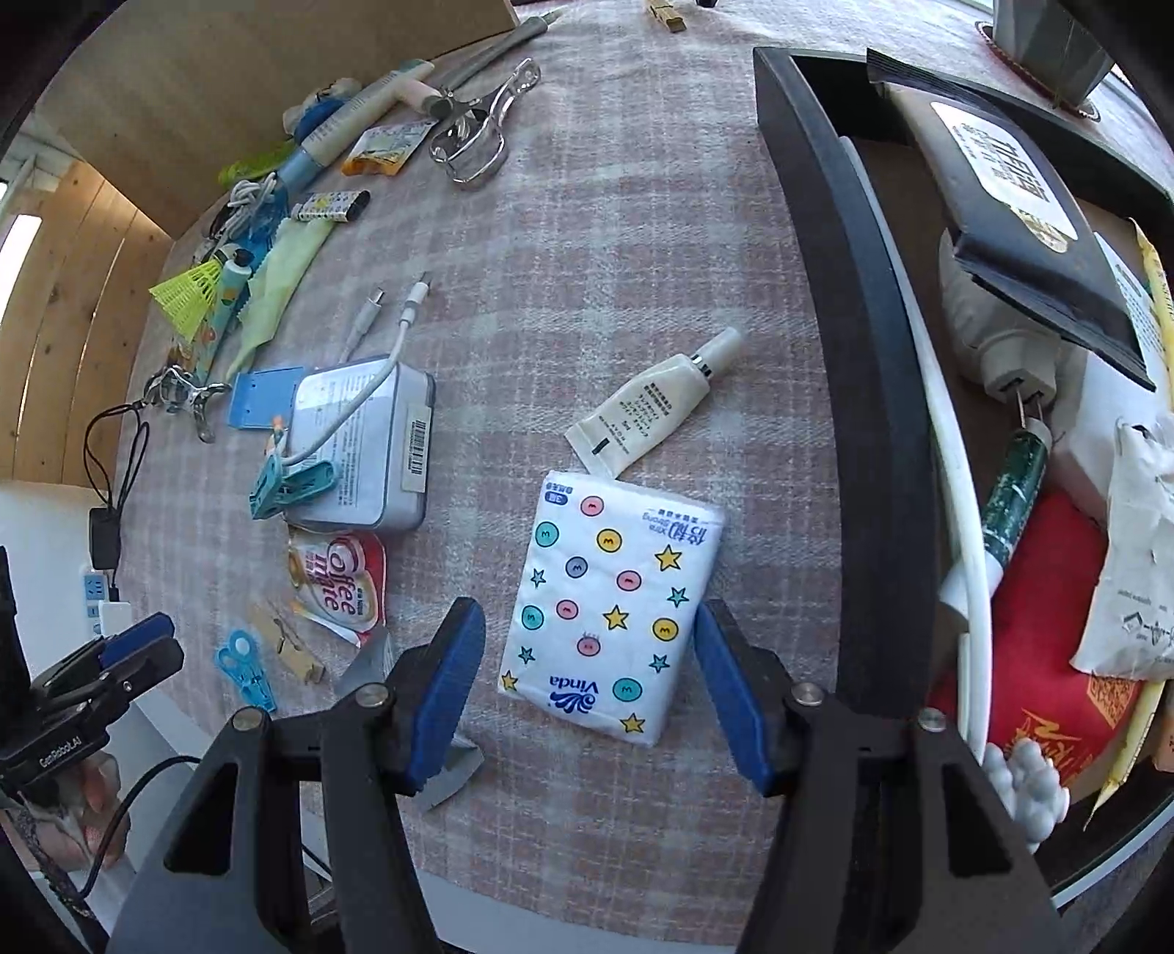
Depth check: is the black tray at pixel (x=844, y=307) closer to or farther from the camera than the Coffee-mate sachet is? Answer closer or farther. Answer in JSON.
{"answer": "closer"}
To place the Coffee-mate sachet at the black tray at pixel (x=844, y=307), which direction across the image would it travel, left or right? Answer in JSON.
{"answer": "right"}
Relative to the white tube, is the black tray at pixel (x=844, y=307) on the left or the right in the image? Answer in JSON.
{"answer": "right"}
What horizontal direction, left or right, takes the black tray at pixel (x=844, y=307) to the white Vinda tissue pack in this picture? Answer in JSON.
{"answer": "left"}
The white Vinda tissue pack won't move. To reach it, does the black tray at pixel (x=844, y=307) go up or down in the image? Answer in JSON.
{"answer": "down"}
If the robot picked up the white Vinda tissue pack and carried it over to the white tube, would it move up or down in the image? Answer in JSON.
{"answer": "up"}
